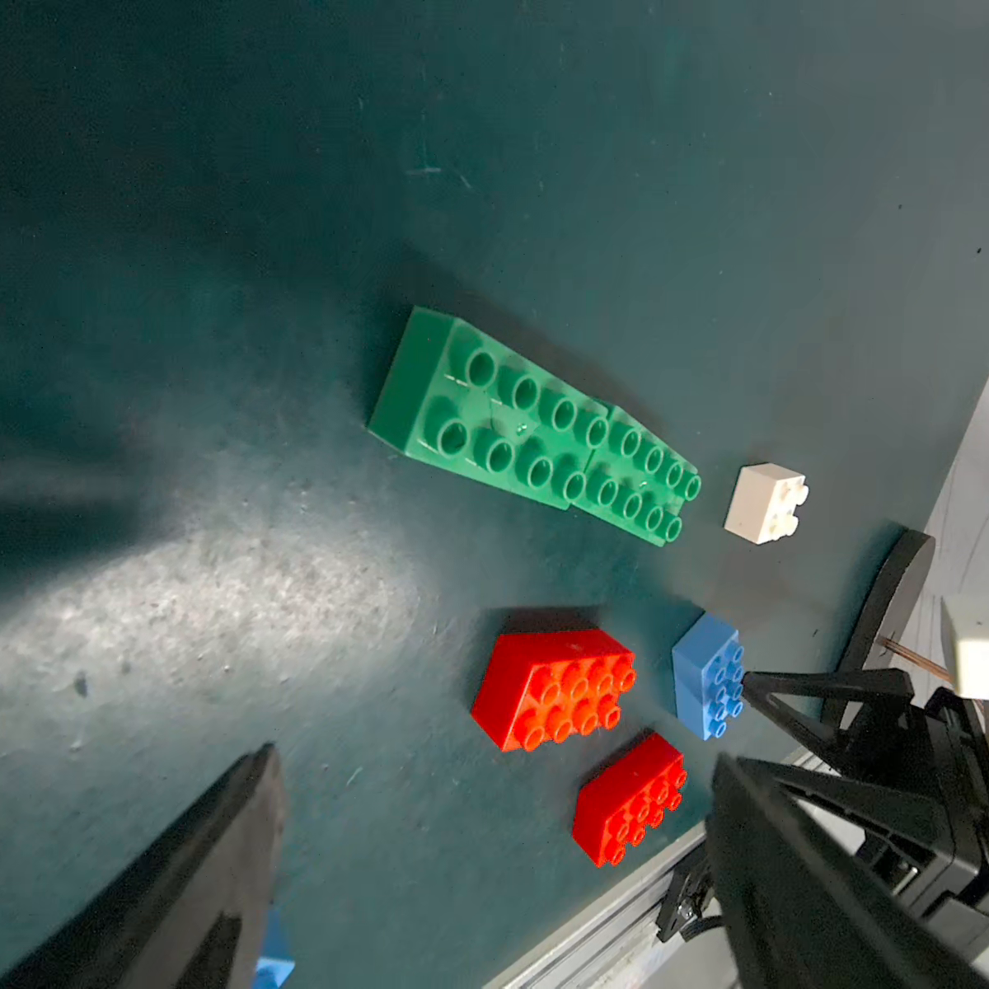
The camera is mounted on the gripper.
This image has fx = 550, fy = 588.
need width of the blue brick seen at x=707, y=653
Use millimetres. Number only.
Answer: 38
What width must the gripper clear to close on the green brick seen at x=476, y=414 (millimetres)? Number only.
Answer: 31
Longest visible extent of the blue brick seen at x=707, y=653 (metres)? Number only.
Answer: 0.063
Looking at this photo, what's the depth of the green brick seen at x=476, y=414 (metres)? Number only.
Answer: 0.133
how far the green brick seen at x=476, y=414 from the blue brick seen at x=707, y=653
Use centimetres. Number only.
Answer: 20.8
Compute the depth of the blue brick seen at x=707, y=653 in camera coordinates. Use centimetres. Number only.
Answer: 28.1
